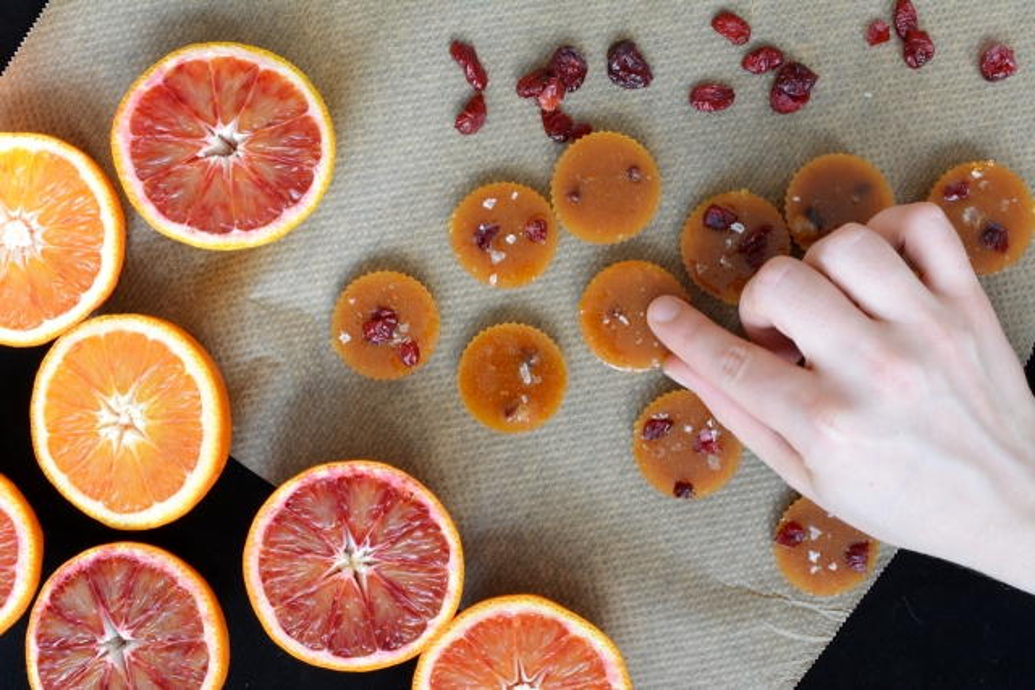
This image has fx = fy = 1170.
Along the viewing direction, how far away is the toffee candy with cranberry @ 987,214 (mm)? 388 millimeters
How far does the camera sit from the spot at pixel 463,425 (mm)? 388 millimeters
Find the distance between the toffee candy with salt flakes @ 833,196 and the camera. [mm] 385 millimeters
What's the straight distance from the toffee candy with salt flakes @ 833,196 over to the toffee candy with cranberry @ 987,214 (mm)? 52 millimeters
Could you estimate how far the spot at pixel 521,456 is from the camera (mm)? 389 millimeters
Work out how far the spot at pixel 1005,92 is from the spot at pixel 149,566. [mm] 319 millimeters
